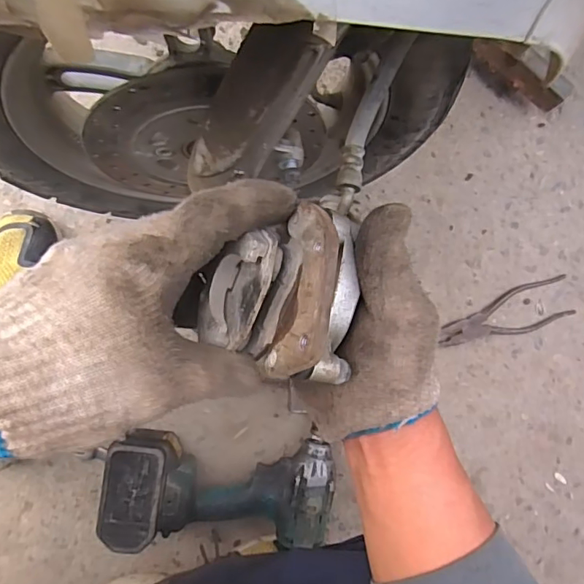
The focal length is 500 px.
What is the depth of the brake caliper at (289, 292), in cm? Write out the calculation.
Endpoints: (303, 200), (302, 378)
Physical size ≈ 8.4 cm
Size in pixels = √((303 - 302)² + (378 - 200)²) = 178 px
Distance from the camera = focal length · physical size / size in pixels = 500 · 8.4 / 178 = 23.6 cm
